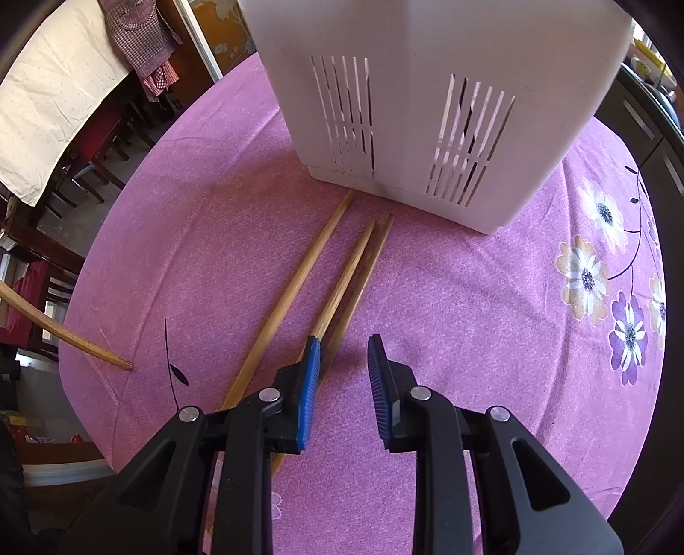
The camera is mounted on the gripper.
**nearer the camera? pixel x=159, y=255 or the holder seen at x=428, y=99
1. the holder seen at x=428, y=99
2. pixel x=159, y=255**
1

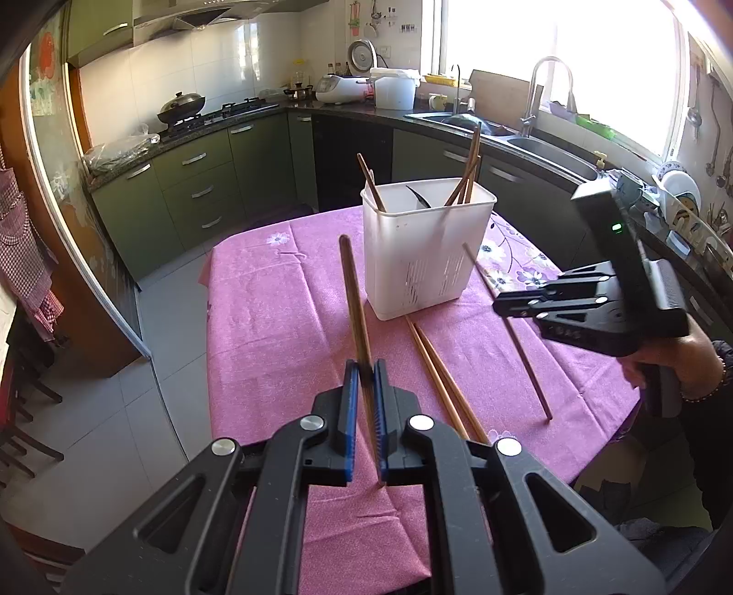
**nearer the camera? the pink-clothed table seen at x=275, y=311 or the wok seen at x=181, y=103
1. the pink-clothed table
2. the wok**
1

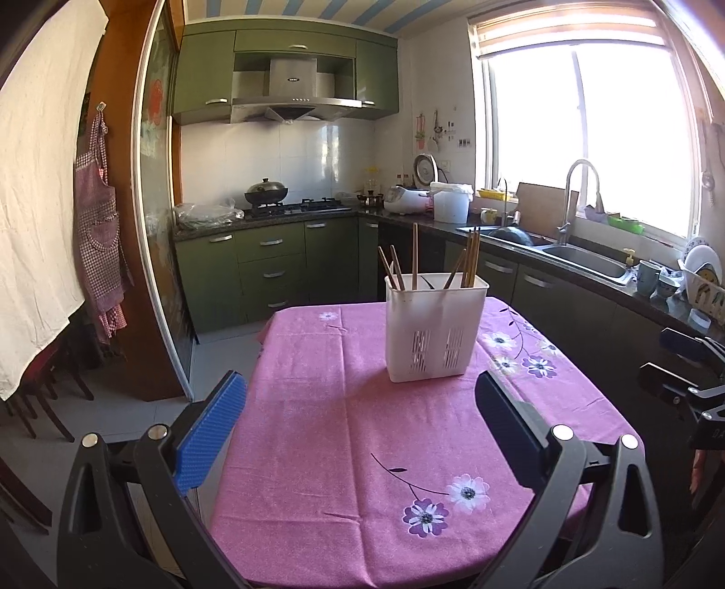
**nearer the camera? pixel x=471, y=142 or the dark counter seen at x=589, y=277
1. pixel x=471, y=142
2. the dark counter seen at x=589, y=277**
2

